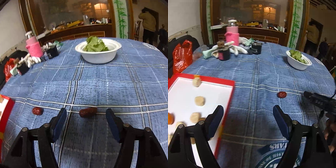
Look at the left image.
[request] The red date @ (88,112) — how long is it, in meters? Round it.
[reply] 0.03 meters
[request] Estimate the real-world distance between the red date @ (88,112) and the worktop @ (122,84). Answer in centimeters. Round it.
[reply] 10 centimeters
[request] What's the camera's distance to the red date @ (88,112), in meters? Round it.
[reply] 0.13 meters
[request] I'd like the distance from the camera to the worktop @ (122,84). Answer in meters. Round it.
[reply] 0.17 meters
